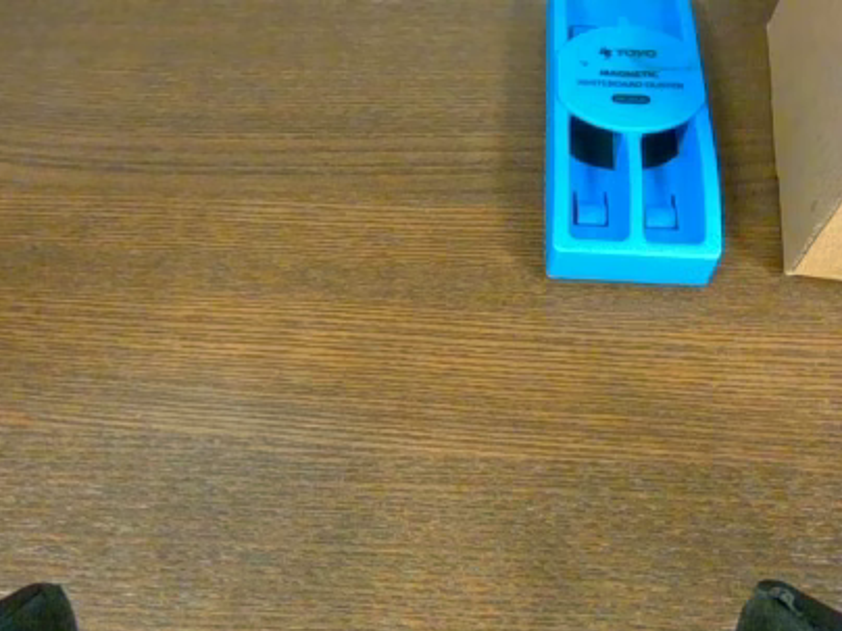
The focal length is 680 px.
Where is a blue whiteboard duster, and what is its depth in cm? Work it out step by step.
Location: (632, 155)
Edge pixels: (547, 142), (713, 142)
Size in the image = 713 - 547 = 166 px
Physical size ~ 5.5 cm
Depth = focal length * physical size / size in the image = 680 * 5.5 / 166 = 22.5 cm
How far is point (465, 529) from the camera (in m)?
0.190
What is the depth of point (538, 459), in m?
0.199
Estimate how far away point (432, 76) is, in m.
0.282
